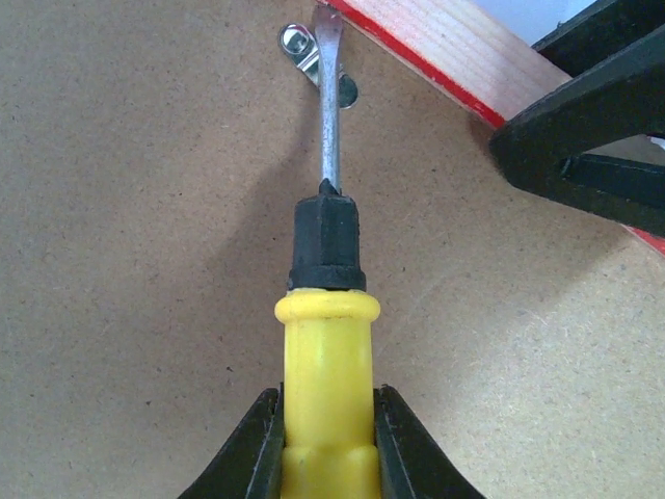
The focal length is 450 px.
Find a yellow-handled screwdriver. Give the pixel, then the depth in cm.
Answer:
[327, 344], 7.5 cm

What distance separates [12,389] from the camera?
0.109m

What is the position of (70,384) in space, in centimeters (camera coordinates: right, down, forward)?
(-6.5, 3.3, 10.9)

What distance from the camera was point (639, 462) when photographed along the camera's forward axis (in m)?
0.113

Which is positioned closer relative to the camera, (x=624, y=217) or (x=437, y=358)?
(x=624, y=217)

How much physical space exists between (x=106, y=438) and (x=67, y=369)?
2.0 centimetres

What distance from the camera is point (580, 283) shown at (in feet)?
0.358

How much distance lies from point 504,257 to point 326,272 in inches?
2.01

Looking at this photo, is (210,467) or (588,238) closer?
(210,467)

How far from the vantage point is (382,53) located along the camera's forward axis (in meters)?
0.104

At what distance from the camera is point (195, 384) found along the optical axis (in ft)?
0.360

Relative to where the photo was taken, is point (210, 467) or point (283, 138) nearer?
point (210, 467)

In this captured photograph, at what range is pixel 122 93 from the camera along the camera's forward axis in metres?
0.104

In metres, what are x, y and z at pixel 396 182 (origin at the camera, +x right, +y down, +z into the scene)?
(0.015, -0.016, 0.106)

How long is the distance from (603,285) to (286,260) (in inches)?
3.01

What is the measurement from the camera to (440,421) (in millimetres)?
111

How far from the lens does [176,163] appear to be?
0.345 ft

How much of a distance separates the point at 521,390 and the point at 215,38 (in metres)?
0.111
